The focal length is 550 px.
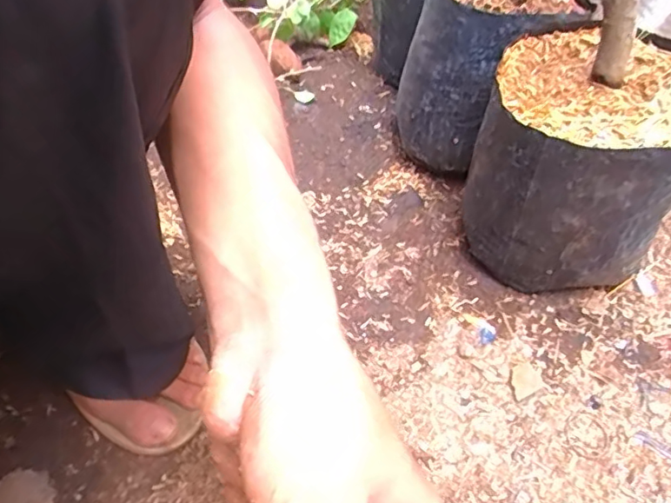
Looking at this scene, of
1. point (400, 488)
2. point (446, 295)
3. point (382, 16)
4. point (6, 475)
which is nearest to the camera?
point (400, 488)

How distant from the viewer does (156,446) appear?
37.1 centimetres

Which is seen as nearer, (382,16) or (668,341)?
(668,341)

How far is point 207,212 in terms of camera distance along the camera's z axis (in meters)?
0.225

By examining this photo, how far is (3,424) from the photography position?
38.4 cm

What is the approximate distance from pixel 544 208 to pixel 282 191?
0.245m

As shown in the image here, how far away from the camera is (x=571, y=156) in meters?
0.361

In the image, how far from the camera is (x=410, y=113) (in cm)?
55.0

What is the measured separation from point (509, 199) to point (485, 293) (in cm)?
10.0

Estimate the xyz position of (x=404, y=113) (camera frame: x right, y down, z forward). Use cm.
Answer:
(6.9, -13.8, 55.5)

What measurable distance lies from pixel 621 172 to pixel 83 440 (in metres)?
0.411

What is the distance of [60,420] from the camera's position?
1.284 feet

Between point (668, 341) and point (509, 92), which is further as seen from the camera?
point (668, 341)

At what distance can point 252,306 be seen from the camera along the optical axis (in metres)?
0.187

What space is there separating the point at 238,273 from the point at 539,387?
12.57 inches

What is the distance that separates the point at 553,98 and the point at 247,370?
1.066ft

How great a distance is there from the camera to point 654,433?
1.351 feet

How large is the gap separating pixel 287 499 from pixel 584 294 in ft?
1.328

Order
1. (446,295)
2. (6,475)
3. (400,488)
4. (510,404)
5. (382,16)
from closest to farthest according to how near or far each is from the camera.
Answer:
(400,488)
(6,475)
(510,404)
(446,295)
(382,16)

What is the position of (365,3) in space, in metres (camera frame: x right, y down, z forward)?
(0.040, -0.330, 0.743)

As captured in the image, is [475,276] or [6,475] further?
[475,276]

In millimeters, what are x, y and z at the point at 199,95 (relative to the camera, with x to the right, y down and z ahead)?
(-63, -73, 259)

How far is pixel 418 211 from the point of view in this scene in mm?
547
